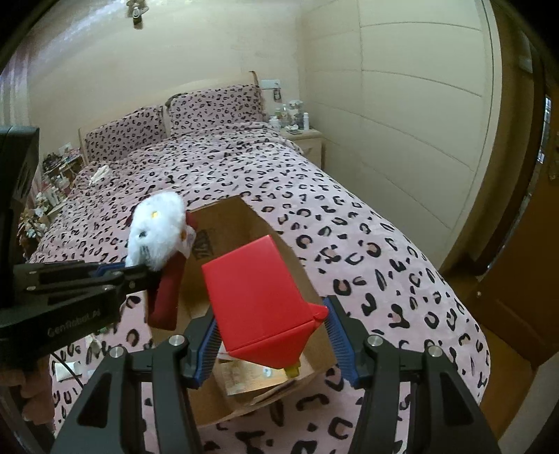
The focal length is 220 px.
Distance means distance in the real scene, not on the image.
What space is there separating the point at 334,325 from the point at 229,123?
5.215ft

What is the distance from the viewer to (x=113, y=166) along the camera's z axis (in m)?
1.124

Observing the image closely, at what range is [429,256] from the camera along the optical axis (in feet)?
2.839

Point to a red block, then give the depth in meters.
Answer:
(259, 297), 0.086 meters

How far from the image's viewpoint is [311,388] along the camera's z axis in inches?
9.72

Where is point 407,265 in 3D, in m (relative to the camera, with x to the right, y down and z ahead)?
(0.269, 0.053, 0.375)

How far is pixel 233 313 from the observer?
0.280 feet

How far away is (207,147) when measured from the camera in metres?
1.044

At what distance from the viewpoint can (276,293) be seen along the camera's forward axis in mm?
86

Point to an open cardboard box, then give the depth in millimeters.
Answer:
(245, 224), 303 millimeters

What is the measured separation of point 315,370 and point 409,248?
331 millimetres

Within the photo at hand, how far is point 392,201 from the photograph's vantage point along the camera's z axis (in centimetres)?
106.2

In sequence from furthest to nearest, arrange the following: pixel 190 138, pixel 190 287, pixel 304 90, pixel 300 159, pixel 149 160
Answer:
1. pixel 304 90
2. pixel 190 138
3. pixel 149 160
4. pixel 300 159
5. pixel 190 287

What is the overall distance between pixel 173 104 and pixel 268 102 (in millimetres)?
807

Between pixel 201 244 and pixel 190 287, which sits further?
pixel 190 287

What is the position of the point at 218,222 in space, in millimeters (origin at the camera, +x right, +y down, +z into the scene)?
(-77, -24, 283)

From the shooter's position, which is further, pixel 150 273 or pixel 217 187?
pixel 217 187

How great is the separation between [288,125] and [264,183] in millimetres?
1304

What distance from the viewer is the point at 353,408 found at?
214 millimetres
